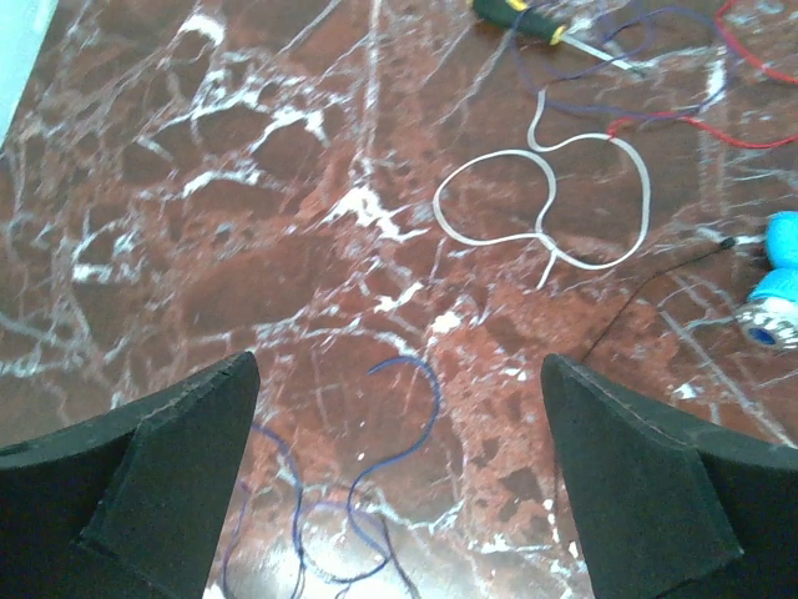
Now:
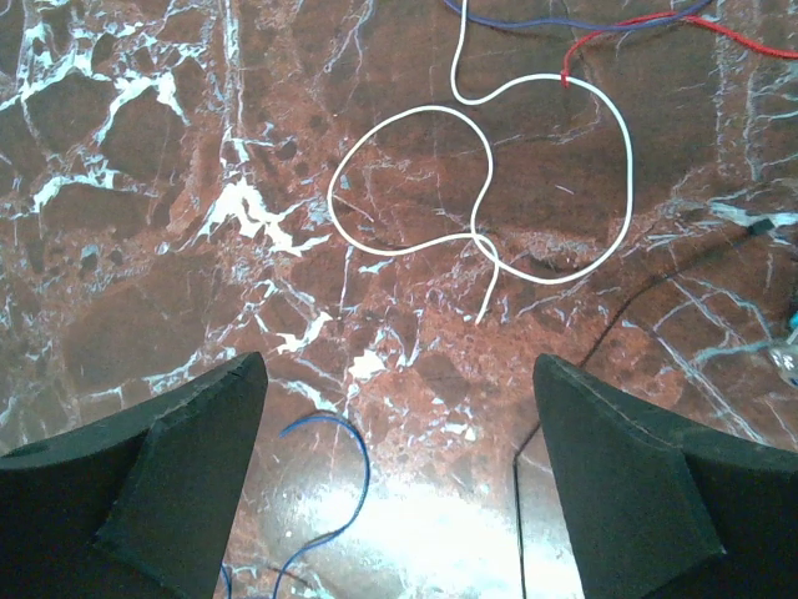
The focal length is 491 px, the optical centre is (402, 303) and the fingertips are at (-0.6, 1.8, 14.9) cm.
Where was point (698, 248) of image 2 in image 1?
[689, 254]
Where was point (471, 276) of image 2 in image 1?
[533, 263]
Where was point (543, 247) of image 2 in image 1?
[585, 247]
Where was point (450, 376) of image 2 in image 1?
[510, 332]
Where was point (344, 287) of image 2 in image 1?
[435, 265]
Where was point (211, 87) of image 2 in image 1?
[350, 124]
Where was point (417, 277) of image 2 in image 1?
[492, 261]
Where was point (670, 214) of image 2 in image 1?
[671, 231]
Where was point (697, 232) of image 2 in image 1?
[688, 244]
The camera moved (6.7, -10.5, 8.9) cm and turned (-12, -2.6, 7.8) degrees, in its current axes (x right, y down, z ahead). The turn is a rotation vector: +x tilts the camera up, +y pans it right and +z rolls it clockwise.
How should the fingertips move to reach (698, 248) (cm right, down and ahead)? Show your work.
Same point in image 1: (689, 254)
Lens distortion: small
Without the rotation = (689, 254) rotated by (12, 2.6, -7.8) degrees = (719, 99)
Disparity in y = 99 - 248 = -149 px
Pixels from centre = 99 - 303 = -204 px
Depth = (focal length * move down - pixels from centre * move ahead) / disparity = (491 * (-10.5) - (-204) * 8.9) / (-149) = (-5155.5 - (-1815.6)) / (-149) = -3339.9 / (-149) = 22.4 cm
Right of the camera: about 13.7 cm
Down from the camera: about -2.5 cm
From the fingertips = (right, down, depth) - fingertips = (13.7, -2.5, 22.4) - (-0.6, 1.8, 14.9) = (14.3, -4.3, 7.5) cm
Between the fingers? no
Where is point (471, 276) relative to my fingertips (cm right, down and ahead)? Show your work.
Same point in image 1: (533, 263)
Lens distortion: small
Without the rotation = (533, 263) rotated by (12, 2.6, -7.8) degrees = (549, 135)
Disparity in y = 135 - 276 = -141 px
Pixels from centre = 135 - 303 = -168 px
Depth = (focal length * move down - pixels from centre * move ahead) / disparity = (491 * (-10.5) - (-168) * 8.9) / (-141) = (-5155.5 - (-1495.2)) / (-141) = -3660.3 / (-141) = 26.0 cm
Right of the camera = (x - centre x) * depth / focal length = (471 - 402) * 26.0 / 491 = 3.7 cm
Down from the camera = (y - centre y) * depth / focal length = (276 - 303) * 26.0 / 491 = -1.4 cm
From the fingertips = (right, down, depth) - fingertips = (3.7, -1.4, 26.0) - (-0.6, 1.8, 14.9) = (4.3, -3.2, 11.1) cm
Between the fingers? no
